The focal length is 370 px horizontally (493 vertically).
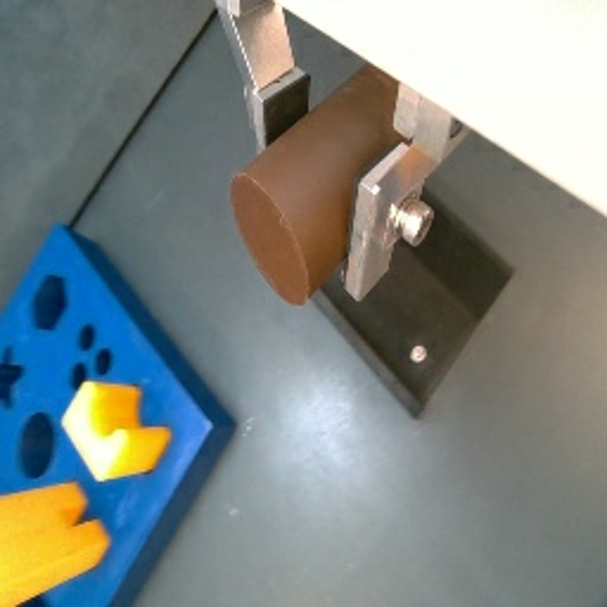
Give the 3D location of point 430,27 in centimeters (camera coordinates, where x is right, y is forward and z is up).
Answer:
(2.5, 6.8, 3.9)

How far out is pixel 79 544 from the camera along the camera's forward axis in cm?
27.1

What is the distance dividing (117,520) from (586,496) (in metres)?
0.349

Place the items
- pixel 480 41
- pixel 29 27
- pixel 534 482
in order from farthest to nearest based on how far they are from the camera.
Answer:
1. pixel 29 27
2. pixel 534 482
3. pixel 480 41

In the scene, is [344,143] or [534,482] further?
[534,482]

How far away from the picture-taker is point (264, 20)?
0.130 meters

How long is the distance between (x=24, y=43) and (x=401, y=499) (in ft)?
1.531

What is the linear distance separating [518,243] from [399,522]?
19.2 centimetres

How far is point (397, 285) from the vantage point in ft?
1.012

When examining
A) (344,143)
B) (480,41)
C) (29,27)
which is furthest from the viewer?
(29,27)

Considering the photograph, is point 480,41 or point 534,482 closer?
point 480,41

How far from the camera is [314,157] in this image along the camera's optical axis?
0.425 feet

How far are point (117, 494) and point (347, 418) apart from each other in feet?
0.631

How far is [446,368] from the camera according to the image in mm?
289

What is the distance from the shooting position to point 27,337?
1.138ft

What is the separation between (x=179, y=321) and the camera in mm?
365

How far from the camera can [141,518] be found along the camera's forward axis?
0.947 ft

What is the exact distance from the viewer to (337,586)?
29.0 centimetres

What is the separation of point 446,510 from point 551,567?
71 millimetres

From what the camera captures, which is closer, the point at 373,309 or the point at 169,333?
the point at 373,309

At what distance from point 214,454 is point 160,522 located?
0.186ft

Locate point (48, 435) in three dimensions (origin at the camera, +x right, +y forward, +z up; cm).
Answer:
(-24.1, 35.7, -9.4)

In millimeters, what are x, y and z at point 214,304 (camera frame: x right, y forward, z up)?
(-79, 358, 1)
